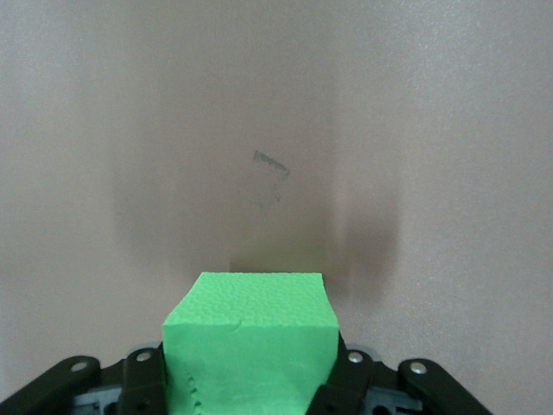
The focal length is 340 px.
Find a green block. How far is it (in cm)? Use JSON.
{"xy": [251, 339], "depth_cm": 11.1}
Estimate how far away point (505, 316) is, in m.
0.151
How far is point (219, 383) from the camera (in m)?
0.112
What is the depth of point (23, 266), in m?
0.202
